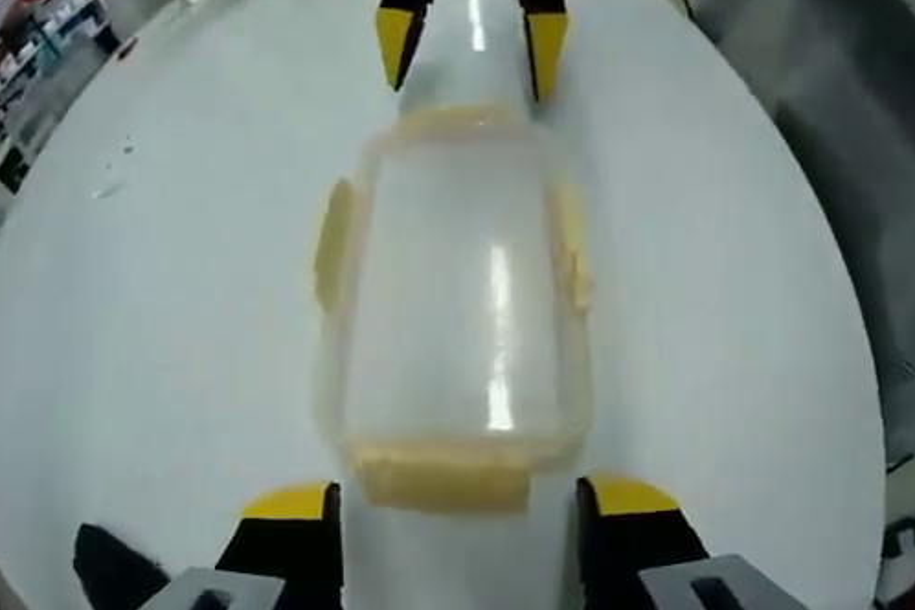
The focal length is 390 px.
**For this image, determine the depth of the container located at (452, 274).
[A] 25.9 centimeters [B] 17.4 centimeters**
[B]

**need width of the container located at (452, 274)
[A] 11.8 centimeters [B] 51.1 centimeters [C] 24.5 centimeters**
[A]

